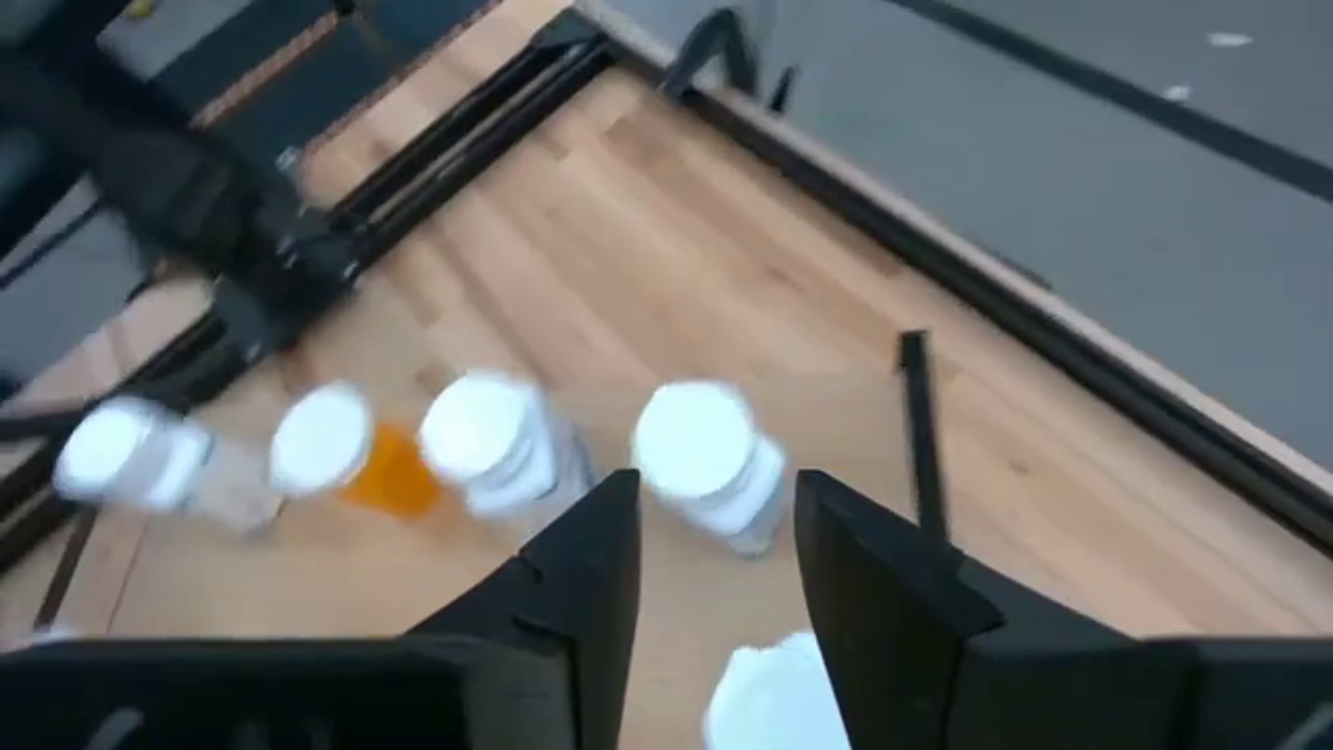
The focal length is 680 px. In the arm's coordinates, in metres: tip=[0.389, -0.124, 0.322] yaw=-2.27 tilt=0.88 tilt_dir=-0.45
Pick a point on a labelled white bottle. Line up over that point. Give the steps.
Labelled white bottle: pixel (146, 459)
Where the gripper would land: (841, 665)
Offset right in the image ≈ -0.267 m
Offset up in the image ≈ 0.067 m
Image right, in the arm's axes = (cos(yaw), sin(yaw)) = (cos(-2.27), sin(-2.27)) = (-0.644, -0.765)
Image up, in the arm's axes = (-sin(yaw), cos(yaw)) = (0.765, -0.644)
Move = offset right · image right + offset up · image up = -0.267 · (-0.644, -0.765) + 0.067 · (0.765, -0.644) = (0.223, 0.161) m
Goal = tip + move = (0.389, -0.124) + (0.223, 0.161) = (0.612, 0.037) m
Distance to move = √(0.223² + 0.161²) = 0.275 m
Lined up already (within 0.02 m)? 0.275 ≥ 0.02, so no
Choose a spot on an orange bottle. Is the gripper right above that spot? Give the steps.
Orange bottle: pixel (344, 455)
Where the gripper would land: (841, 665)
Offset right in the image ≈ -0.175 m
Offset up in the image ≈ 0.063 m
Image right, in the arm's axes = (cos(yaw), sin(yaw)) = (cos(-2.27), sin(-2.27)) = (-0.644, -0.765)
Image up, in the arm's axes = (-sin(yaw), cos(yaw)) = (0.765, -0.644)
Move = offset right · image right + offset up · image up = -0.175 · (-0.644, -0.765) + 0.063 · (0.765, -0.644) = (0.161, 0.093) m
Goal = tip + move = (0.389, -0.124) + (0.161, 0.093) = (0.550, -0.031) m
Distance to move = √(0.161² + 0.093²) = 0.186 m
Lined up (within 0.02 m)? 0.186 ≥ 0.02, so no
